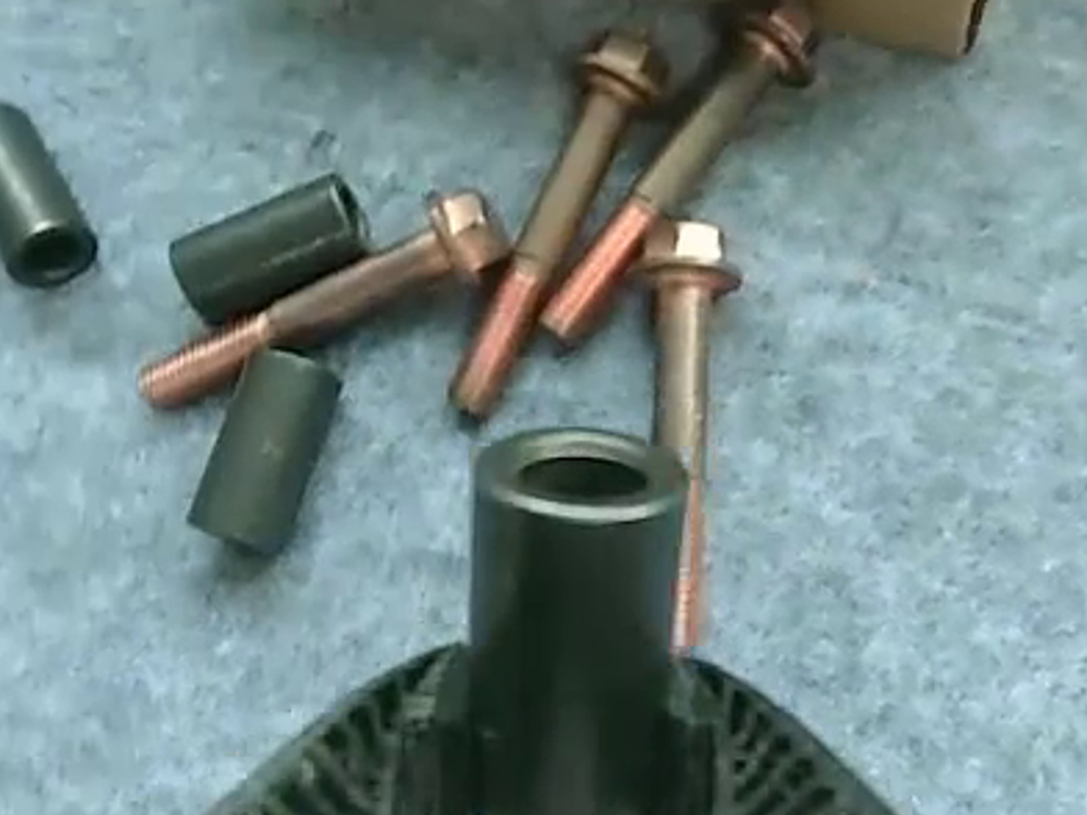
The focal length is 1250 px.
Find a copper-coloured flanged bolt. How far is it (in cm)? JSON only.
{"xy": [464, 239], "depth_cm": 22.5}
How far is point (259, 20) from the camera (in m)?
0.261
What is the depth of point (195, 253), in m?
0.231
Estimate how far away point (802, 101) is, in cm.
23.9
